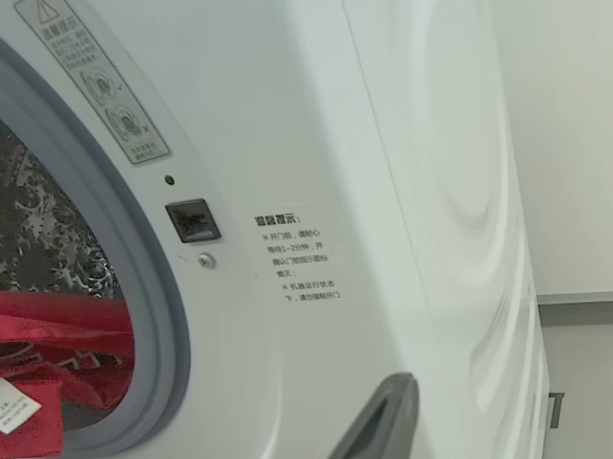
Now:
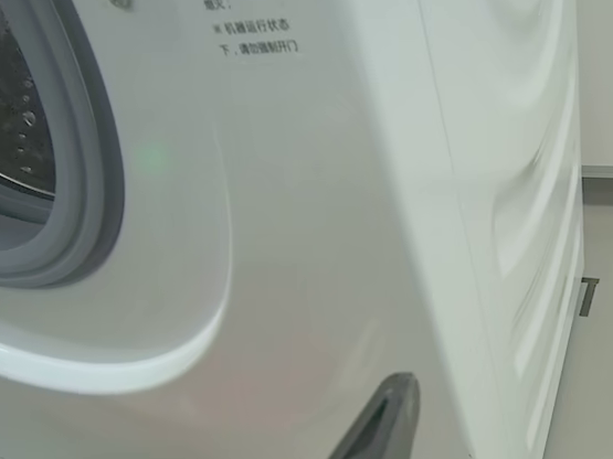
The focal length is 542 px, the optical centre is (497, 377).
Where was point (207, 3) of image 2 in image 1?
[279, 273]
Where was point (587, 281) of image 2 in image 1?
[553, 396]
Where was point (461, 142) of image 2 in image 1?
[445, 325]
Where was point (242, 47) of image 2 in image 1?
[301, 297]
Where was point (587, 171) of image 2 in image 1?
[543, 301]
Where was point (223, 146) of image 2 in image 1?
[280, 354]
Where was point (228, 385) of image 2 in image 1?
out of view
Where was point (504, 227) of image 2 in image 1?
[480, 374]
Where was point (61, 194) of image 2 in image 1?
[134, 388]
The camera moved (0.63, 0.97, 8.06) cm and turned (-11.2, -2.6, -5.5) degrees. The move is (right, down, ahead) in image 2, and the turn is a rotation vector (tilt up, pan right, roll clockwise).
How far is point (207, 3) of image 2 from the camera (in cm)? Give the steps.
Match in image 1: (279, 273)
Lens distortion: small
With the camera's turn undone = (279, 273) rotated by (11.2, 2.6, 5.5) degrees = (311, 140)
Disparity in y = 140 - 3 = 137 px
Pixels from centre = 140 - 377 = -237 px
Depth = (focal length * move down - pixels from centre * move ahead) / disparity = (542 * 0.97 - (-237) * 8.06) / 137 = (525.74 - (-1910.22)) / 137 = 2435.96 / 137 = 17.8 cm
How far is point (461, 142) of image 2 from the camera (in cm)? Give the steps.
Match in image 1: (445, 325)
Lens distortion: small
With the camera's turn undone = (445, 325) rotated by (11.2, 2.6, 5.5) degrees = (479, 211)
Disparity in y = 211 - 142 = 69 px
Pixels from centre = 211 - 377 = -166 px
Depth = (focal length * move down - pixels from centre * move ahead) / disparity = (542 * 0.97 - (-166) * 8.06) / 69 = (525.74 - (-1337.96)) / 69 = 1863.7 / 69 = 27.0 cm
